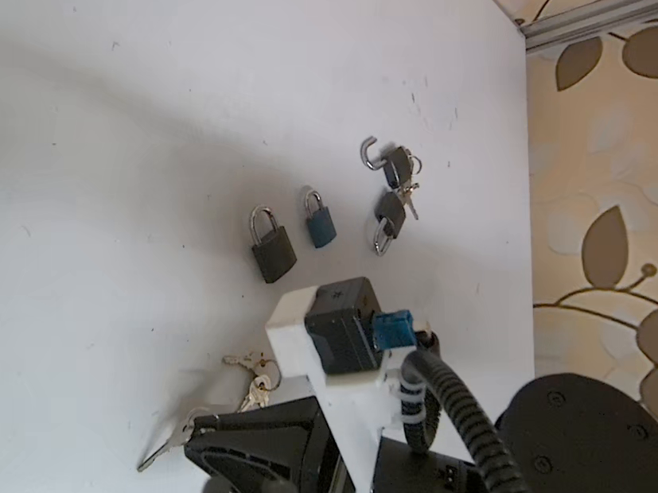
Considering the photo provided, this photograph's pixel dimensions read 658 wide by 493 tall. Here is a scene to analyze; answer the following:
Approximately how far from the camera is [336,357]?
0.24 m

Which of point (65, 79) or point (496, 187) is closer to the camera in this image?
point (65, 79)

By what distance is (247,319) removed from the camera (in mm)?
374

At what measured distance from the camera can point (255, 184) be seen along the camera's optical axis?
15.24 inches

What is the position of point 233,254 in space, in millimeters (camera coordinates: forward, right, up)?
(367, -69, -5)

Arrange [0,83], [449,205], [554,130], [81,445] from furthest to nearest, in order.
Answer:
[554,130] → [449,205] → [81,445] → [0,83]

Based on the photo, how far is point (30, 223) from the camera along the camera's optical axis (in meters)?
0.26

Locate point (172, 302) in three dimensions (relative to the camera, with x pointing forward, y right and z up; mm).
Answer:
(325, -100, -33)

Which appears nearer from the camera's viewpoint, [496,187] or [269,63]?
[269,63]

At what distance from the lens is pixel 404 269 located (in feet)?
1.77

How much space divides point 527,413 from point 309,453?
10.4cm

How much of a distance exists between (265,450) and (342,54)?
33.8 centimetres

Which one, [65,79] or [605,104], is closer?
[65,79]

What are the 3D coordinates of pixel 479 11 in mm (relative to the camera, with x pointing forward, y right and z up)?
(738, 197, 298)

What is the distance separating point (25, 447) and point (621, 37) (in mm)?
922

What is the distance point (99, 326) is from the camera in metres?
0.28

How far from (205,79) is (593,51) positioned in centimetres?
72.9

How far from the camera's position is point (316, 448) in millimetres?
270

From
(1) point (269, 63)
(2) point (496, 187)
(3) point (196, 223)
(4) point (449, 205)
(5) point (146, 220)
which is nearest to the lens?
(5) point (146, 220)

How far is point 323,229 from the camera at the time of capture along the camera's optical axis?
43.1 centimetres

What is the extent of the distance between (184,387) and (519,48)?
2.390 feet

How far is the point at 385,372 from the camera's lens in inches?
9.34

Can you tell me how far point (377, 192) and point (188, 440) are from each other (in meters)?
0.29
